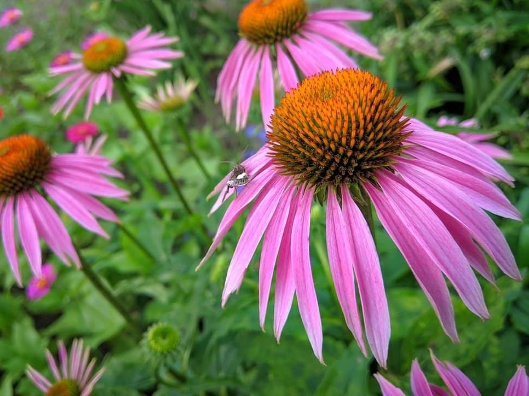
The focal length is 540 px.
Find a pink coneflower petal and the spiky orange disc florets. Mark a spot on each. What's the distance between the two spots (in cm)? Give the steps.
Pink coneflower petal: pixel (343, 267), depth ~ 14.6 cm
Spiky orange disc florets: pixel (336, 128), depth ~ 16.1 cm
Gap across the image ~ 3.9 cm
Depth gap = 16.1 - 14.6 = 1.5 cm
Distance = sqrt(gap across the image**2 + depth gap**2) = sqrt(3.9**2 + 1.5**2) = 4.2 cm
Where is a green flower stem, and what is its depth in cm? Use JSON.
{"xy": [151, 140], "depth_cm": 28.8}
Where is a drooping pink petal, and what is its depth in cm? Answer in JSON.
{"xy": [368, 279], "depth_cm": 14.3}
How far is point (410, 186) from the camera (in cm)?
15.8
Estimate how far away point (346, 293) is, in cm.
14.3
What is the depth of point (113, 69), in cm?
27.4
